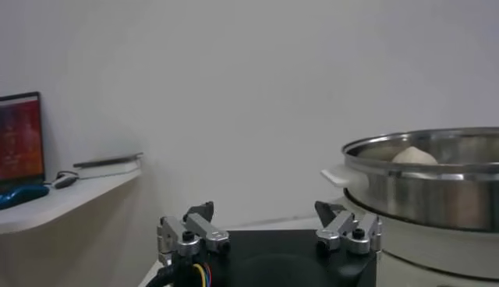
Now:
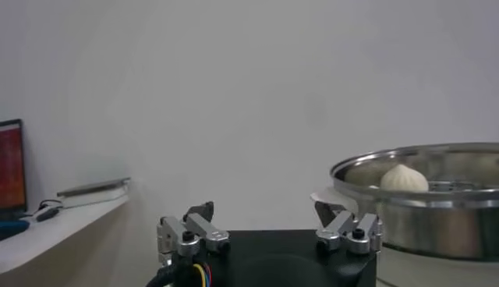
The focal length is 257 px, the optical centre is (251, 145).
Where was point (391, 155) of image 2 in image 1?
[404, 138]
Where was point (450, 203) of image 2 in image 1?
[461, 175]
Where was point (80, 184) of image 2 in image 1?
[95, 157]
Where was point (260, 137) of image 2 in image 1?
[272, 117]
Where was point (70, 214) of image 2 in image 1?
[85, 184]
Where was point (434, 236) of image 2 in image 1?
[444, 208]
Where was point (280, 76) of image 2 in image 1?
[294, 57]
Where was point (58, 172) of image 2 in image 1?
[74, 145]
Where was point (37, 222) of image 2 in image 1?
[56, 189]
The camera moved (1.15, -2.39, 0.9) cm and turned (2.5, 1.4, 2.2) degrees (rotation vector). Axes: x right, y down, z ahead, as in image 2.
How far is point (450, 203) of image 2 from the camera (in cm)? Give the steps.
Same point in image 1: (461, 175)
Lens distortion: small
Corrected for the turn = (461, 175) rotated by (-2.5, -1.4, -2.2) degrees = (453, 178)
Shift in y = 178 - 203 = -25 px
Pixels from centre = 178 - 145 = 33 px
Depth = (focal length * move down - pixels from centre * move ahead) / shift = (257 * (-2.39) - 33 * 0.9) / (-25) = (-614.23 - 29.7) / (-25) = -643.93 / (-25) = 25.8 cm
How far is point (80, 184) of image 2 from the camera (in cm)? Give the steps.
Same point in image 1: (95, 157)
Lens distortion: small
Corrected for the turn = (95, 157) rotated by (-2.5, -1.4, -2.2) degrees = (87, 175)
Shift in y = 175 - 184 = -9 px, too small to triangulate
Depth: about 65.8 cm
